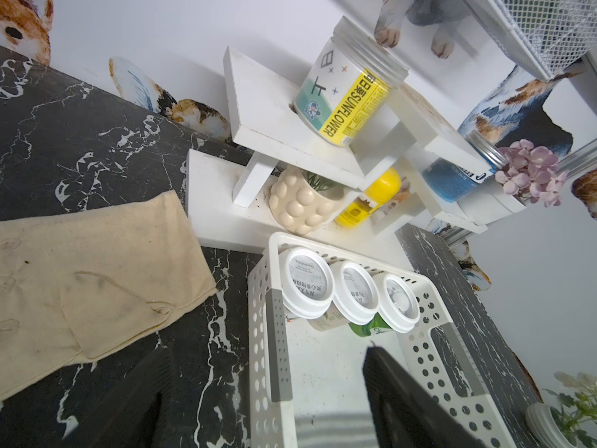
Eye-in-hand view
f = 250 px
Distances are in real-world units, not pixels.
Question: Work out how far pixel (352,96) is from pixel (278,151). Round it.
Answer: About 9 centimetres, straight-line.

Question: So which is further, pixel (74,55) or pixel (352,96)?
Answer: Pixel (74,55) sits farther back.

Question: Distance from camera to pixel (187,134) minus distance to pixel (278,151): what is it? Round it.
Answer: About 18 centimetres further away.

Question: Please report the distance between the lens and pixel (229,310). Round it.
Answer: Its depth is about 27 centimetres.

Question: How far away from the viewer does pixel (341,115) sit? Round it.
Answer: 26 centimetres.

